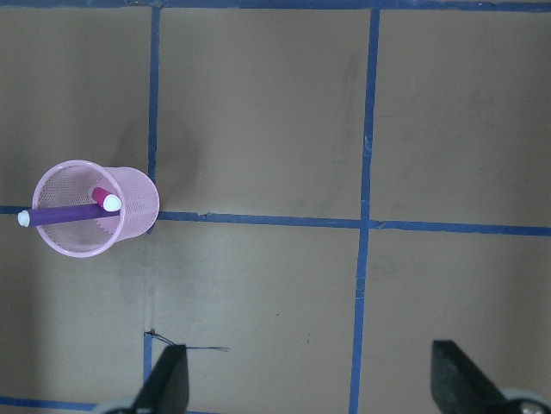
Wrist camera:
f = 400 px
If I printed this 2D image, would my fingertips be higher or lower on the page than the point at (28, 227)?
Lower.

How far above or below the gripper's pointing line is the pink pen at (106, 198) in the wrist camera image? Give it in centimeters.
4.4 centimeters up.

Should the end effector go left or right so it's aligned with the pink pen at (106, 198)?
Left.

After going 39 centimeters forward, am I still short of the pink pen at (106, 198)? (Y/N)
N.

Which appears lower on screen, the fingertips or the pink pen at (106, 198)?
The fingertips.

